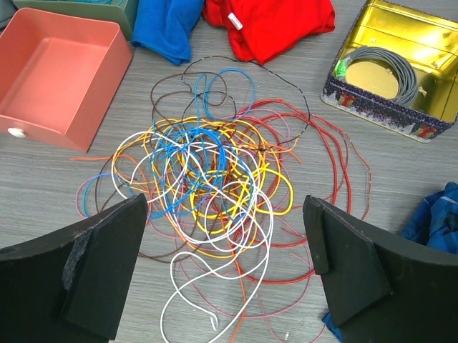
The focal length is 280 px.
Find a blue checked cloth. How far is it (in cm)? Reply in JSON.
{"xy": [431, 226], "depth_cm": 29.4}
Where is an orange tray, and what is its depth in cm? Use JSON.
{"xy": [64, 63], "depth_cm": 47.1}
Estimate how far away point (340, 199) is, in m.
0.370
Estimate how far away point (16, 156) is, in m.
0.416
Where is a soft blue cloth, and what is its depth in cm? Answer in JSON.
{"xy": [166, 21], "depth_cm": 43.5}
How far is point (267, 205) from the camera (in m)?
0.370
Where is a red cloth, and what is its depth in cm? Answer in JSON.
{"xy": [274, 24], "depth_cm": 43.5}
